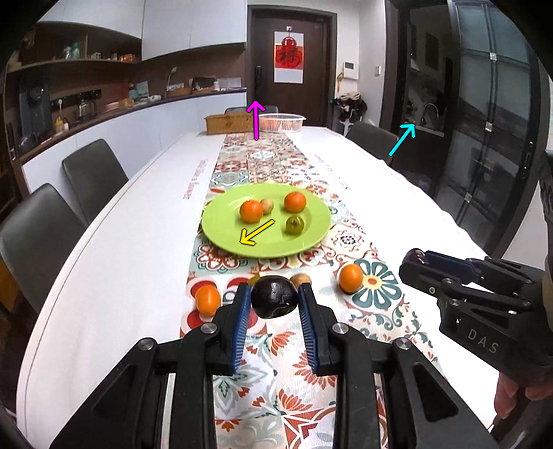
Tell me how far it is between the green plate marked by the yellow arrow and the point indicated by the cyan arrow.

233.7 centimeters.

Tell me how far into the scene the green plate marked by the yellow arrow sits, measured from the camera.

31.9 centimeters.

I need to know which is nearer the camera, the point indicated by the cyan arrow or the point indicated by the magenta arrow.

The point indicated by the cyan arrow.

